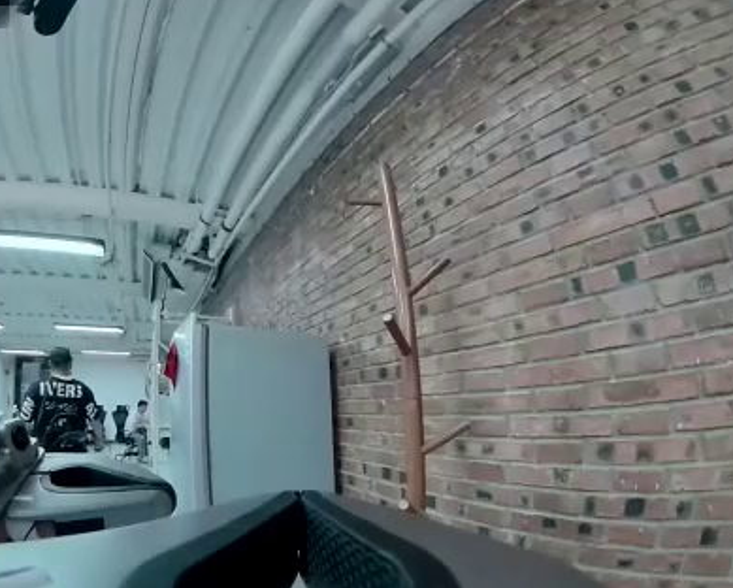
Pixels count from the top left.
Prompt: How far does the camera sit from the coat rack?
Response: 47.6cm.

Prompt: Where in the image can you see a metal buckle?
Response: I'd need a view that shows the metal buckle, and this one doesn't.

